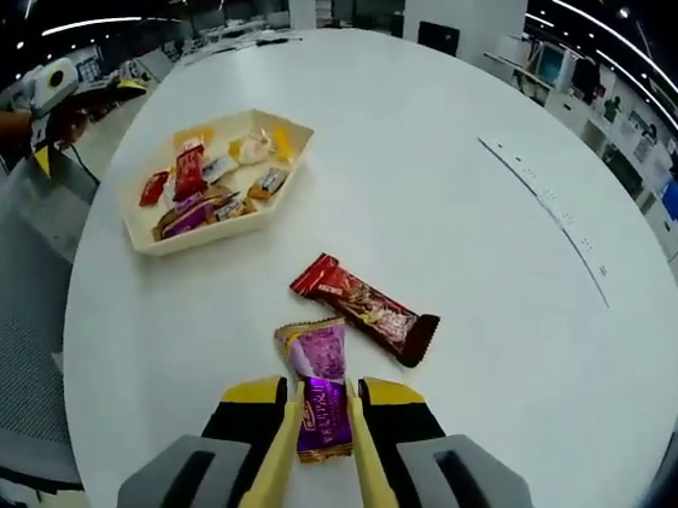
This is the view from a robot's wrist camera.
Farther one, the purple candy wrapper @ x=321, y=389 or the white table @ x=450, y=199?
The white table
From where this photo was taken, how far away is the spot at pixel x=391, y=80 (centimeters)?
~44.5 centimetres
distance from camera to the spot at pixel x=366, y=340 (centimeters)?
~15.6 centimetres
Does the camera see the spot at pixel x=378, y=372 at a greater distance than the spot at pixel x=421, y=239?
No
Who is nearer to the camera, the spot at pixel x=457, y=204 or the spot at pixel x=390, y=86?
The spot at pixel x=457, y=204
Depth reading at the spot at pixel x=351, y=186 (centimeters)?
~23.7 centimetres
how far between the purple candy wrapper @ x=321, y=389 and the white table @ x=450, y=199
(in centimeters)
~20.6 centimetres
